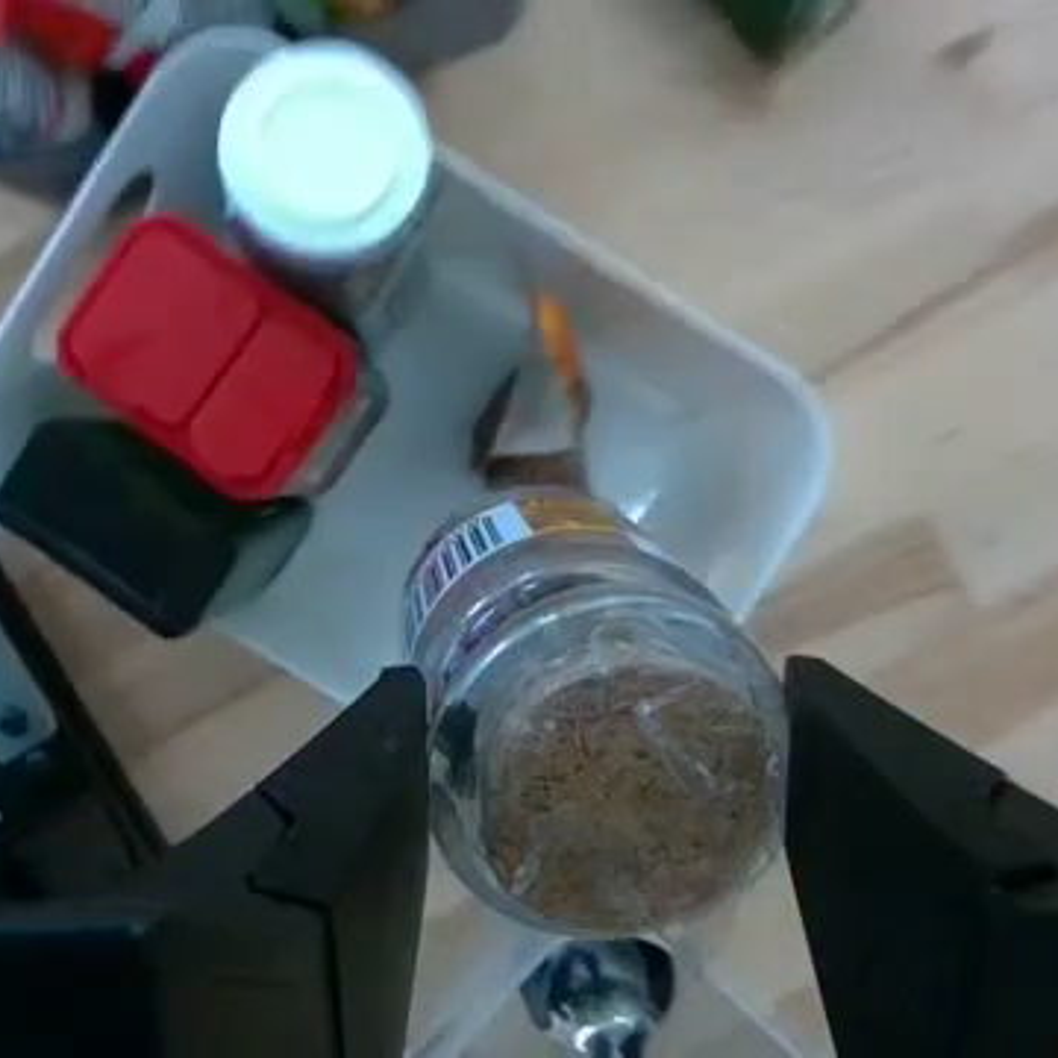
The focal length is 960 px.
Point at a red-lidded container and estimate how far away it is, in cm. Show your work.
Position in the image: (210, 354)
Edge pixels: (94, 279), (327, 442)
Apparent size = √((327 − 94)² + (442 − 279)²) = 284 px
True size ≈ 6.7 cm
Depth = focal length × true size ÷ apparent size = 960 × 6.7 ÷ 284 = 22.6 cm
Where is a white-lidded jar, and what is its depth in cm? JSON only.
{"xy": [327, 142], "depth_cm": 20.2}
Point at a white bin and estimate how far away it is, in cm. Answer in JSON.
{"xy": [733, 442], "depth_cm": 30.3}
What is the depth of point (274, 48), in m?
0.24
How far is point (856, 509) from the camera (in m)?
0.33
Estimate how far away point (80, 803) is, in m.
0.28
